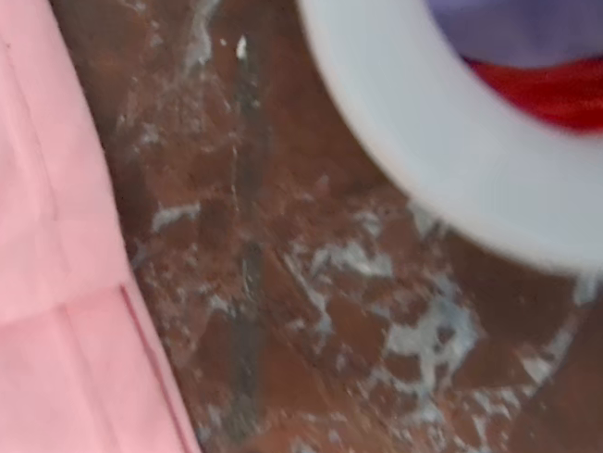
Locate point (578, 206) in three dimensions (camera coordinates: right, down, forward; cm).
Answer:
(3.0, -0.1, 7.6)

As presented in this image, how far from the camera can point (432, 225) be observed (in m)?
0.184

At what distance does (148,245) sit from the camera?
17.5 cm

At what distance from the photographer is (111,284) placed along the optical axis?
0.550 feet

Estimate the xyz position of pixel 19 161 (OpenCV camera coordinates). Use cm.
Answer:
(-7.7, -1.6, 16.5)

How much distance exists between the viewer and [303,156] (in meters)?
0.184

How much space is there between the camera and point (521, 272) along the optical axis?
18.4 cm

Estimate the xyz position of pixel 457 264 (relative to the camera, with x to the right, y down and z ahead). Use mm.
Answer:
(42, 11, 182)

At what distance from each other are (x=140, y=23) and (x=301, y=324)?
94 millimetres

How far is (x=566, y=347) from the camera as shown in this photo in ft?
0.594

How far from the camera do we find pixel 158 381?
16.7 cm

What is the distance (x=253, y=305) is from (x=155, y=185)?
0.043 metres

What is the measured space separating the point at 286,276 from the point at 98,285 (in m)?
0.052

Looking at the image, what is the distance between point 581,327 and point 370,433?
6.4cm

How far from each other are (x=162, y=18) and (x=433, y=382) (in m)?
0.124

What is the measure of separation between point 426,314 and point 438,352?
0.010m

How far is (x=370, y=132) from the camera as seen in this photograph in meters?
0.078

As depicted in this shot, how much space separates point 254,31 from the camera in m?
0.190
